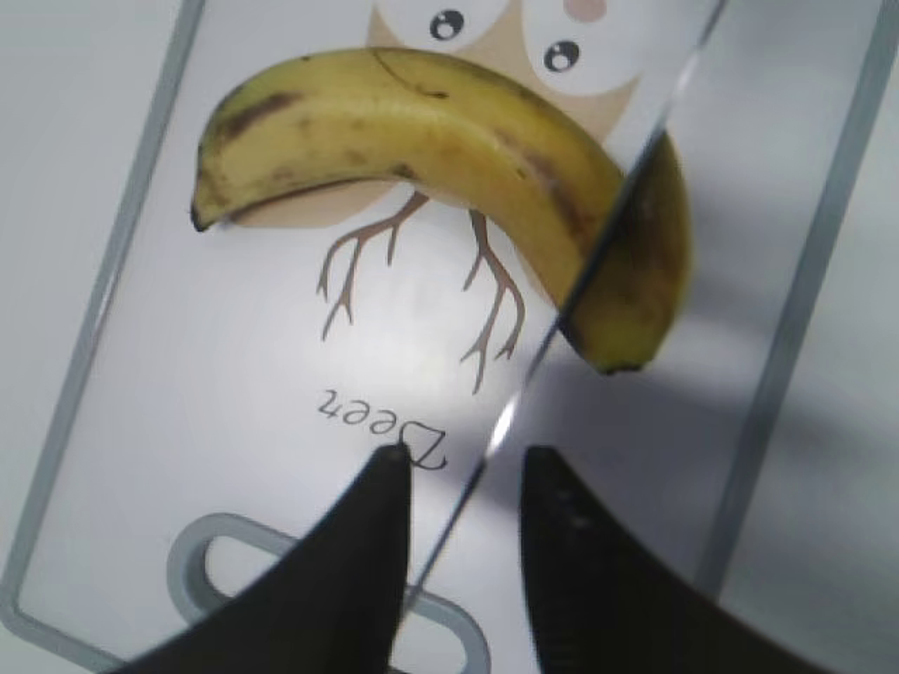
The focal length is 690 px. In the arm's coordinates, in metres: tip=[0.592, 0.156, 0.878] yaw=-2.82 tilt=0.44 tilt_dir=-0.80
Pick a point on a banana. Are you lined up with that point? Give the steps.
Banana: at (431, 120)
Spot straight below the gripper: (521, 432)
Gap right in the image ≈ -0.021 m
Gap up in the image ≈ 0.087 m
Image right, in the arm's axes = (cos(yaw), sin(yaw)) = (cos(-2.82), sin(-2.82)) = (-0.949, -0.316)
Image up, in the arm's axes = (-sin(yaw), cos(yaw)) = (0.316, -0.949)
Move = gap right × image right + gap up × image up = -0.021 × (-0.949, -0.316) + 0.087 × (0.316, -0.949) = (0.047, -0.076) m
Target = tip + move = (0.592, 0.156) + (0.047, -0.076) = (0.639, 0.080) m
Distance to move = √(0.047² + (-0.076)²) = 0.089 m
Lined up (within 0.02 m)? 0.089 ≥ 0.02, so no
